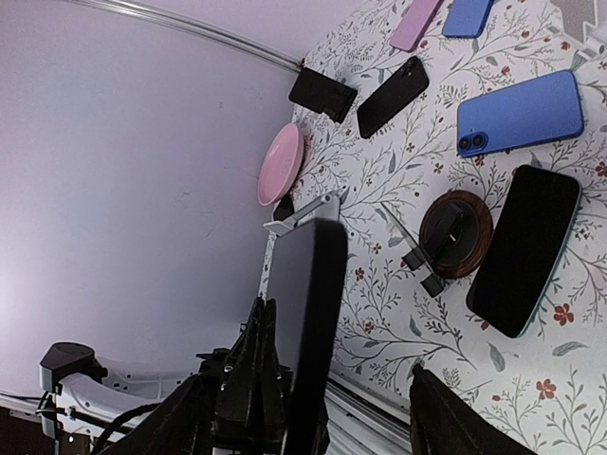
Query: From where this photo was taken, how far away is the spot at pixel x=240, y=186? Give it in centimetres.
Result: 80.3
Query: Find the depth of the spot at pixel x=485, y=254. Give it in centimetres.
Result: 27.5
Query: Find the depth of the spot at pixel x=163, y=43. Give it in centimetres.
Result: 69.7
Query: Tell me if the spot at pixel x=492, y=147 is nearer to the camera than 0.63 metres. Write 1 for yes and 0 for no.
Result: 1
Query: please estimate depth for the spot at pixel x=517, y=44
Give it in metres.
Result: 0.266
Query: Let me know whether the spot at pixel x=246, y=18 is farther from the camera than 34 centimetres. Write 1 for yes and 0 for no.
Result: 1
